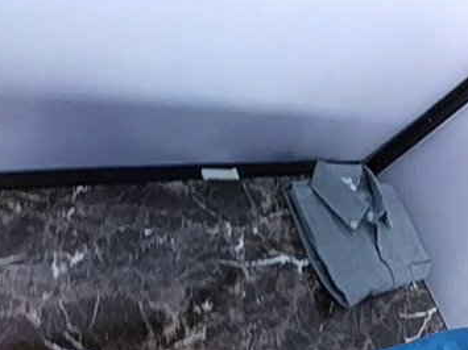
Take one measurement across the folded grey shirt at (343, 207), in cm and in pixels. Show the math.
Physical size ≈ 23.0 cm
Edges: (320, 160), (386, 291)
Apparent size = √((386 - 320)² + (291 - 160)²) = 147 px
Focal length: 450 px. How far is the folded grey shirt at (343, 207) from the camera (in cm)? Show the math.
Depth = focal length · physical size / apparent size = 450 · 23.0 / 147 = 70.4 cm
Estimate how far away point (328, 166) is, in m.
0.75
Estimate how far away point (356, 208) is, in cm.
70.3
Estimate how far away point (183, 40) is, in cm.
41.9
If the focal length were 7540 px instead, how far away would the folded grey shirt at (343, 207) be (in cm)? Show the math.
Depth = focal length · physical size / apparent size = 7540 · 23.0 / 147 = 1179.7 cm
